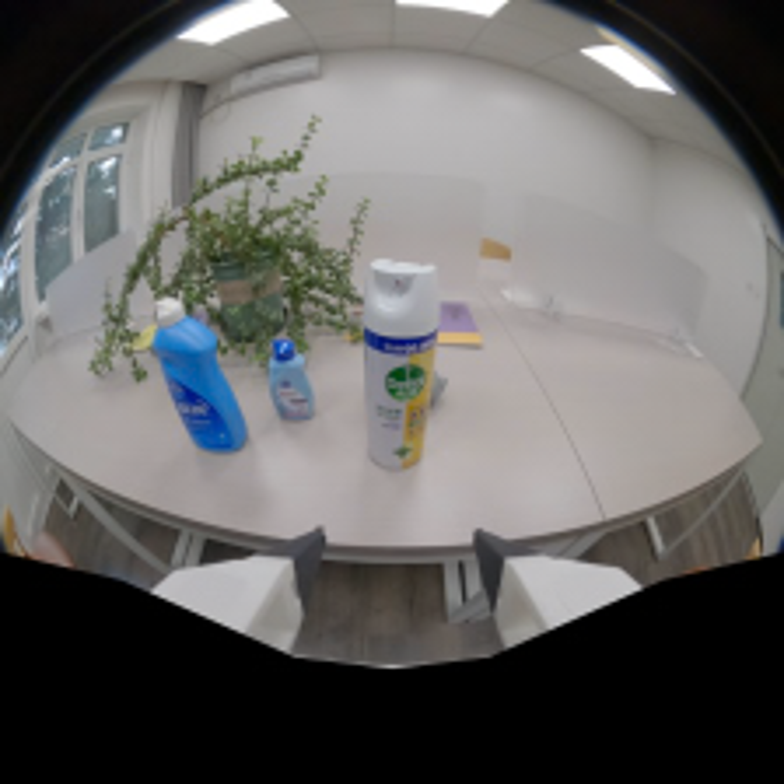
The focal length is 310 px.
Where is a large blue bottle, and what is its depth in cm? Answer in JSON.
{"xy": [187, 348], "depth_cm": 25.0}
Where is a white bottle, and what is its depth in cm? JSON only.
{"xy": [400, 299], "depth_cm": 22.4}
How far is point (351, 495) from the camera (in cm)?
30.7
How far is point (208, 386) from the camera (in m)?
0.28
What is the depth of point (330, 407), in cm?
41.5
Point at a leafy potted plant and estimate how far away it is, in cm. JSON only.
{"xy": [257, 274], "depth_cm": 46.2}
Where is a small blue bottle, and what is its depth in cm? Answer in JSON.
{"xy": [288, 386], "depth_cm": 35.6}
